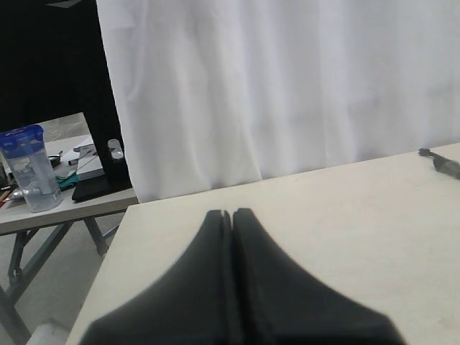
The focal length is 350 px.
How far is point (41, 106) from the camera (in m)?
0.795
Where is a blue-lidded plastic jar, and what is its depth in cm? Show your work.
Location: (21, 144)
Endpoints: (18, 129), (42, 210)
Span in pixels = sqrt((42 - 18)**2 + (210 - 129)**2) = 84 px
Real span ~ 18.2 cm
Distance from the camera = focal length * real span / span in pixels = 350 * 18.2 / 84 = 75.8 cm
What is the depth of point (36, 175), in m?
0.758
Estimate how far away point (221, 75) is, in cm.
62.8
